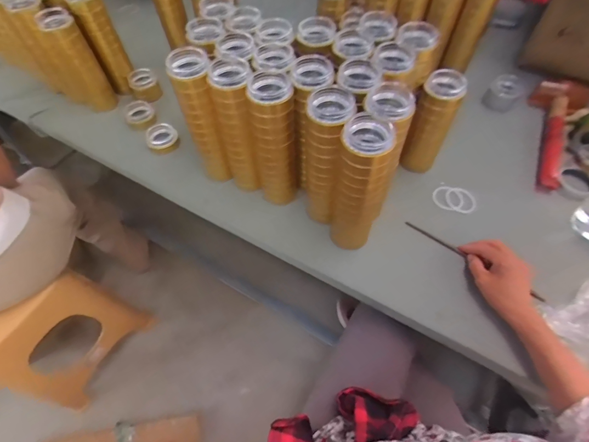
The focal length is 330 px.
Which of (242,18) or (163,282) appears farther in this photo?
(163,282)

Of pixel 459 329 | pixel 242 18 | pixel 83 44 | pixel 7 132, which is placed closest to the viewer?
pixel 459 329

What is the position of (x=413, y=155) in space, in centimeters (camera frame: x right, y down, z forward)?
(25.3, -13.9, 69.1)

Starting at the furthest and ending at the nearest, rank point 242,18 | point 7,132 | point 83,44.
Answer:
point 7,132, point 83,44, point 242,18

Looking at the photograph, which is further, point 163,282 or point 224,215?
point 163,282

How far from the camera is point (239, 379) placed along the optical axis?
1061 mm

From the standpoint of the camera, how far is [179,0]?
2.539 feet

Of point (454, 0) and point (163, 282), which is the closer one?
point (454, 0)

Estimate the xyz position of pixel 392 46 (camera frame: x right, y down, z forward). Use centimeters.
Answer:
(15.4, -27.5, 51.4)

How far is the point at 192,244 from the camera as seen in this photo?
1162 millimetres

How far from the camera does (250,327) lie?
1095 mm

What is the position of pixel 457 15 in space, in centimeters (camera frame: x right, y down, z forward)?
(37.2, -46.9, 74.4)

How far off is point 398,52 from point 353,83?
108 mm

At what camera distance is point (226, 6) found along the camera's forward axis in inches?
23.45

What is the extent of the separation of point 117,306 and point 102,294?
5.7 cm

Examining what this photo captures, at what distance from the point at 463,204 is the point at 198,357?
0.929m

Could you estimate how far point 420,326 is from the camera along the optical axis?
523 mm

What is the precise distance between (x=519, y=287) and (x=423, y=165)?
0.976 feet

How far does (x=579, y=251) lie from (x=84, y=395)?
4.495 ft

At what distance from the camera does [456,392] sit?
1053mm

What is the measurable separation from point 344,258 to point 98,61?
0.720 m

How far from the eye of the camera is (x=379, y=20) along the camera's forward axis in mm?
549

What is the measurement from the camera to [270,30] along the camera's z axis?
557mm
